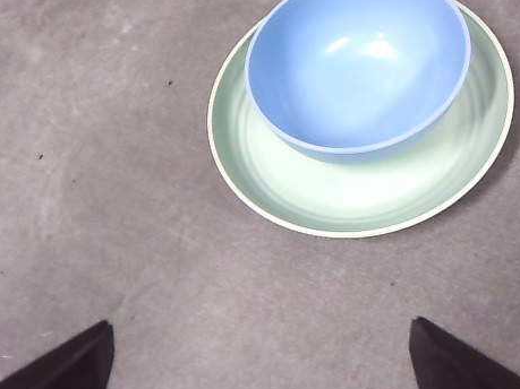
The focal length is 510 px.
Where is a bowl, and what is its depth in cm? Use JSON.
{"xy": [357, 62], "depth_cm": 37.9}
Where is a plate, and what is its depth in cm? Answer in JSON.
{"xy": [380, 192], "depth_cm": 33.2}
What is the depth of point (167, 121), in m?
0.40
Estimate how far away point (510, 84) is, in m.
0.32
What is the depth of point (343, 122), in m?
0.36
